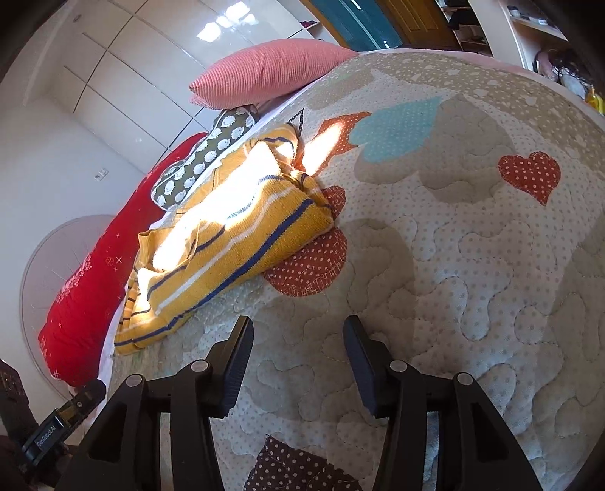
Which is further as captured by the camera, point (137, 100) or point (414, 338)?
point (137, 100)

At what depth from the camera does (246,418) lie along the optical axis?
116 millimetres

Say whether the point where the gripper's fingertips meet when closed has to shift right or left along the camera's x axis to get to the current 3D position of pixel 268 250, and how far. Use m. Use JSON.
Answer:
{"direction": "left", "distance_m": 0.021}

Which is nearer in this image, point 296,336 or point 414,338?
point 414,338

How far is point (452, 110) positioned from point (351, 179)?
0.11 meters

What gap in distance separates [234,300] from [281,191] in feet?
0.32

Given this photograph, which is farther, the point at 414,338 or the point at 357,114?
the point at 357,114

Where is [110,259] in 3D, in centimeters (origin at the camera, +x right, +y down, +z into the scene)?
(-64.4, -0.4, 60.8)

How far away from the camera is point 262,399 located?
118mm

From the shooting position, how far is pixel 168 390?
64mm

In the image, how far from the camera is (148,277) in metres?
0.24

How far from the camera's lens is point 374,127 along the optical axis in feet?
0.58

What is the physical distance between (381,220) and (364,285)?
41mm

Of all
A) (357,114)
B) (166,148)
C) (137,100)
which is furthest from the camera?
(166,148)

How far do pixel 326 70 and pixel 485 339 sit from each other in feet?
2.08

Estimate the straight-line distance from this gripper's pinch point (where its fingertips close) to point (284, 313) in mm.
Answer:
19

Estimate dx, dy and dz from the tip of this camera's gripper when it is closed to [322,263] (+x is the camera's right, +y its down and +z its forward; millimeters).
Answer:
(14, -34, 15)

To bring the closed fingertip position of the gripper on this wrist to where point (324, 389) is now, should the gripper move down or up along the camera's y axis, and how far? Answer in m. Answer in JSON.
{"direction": "down", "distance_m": 0.027}

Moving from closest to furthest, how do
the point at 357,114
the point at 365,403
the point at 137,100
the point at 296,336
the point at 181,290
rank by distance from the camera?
1. the point at 365,403
2. the point at 296,336
3. the point at 181,290
4. the point at 357,114
5. the point at 137,100

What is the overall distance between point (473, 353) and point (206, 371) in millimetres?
101

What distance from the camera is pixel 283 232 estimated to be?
0.15 m

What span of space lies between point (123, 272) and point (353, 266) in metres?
0.83

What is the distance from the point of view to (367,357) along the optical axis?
7.9 centimetres

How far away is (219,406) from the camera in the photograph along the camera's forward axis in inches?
2.45

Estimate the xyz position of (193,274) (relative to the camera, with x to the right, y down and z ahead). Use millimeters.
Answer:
(-84, 11, 172)

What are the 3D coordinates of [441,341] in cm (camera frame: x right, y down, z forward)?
(5.8, 3.3, 7.8)

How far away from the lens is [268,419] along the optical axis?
4.23 inches
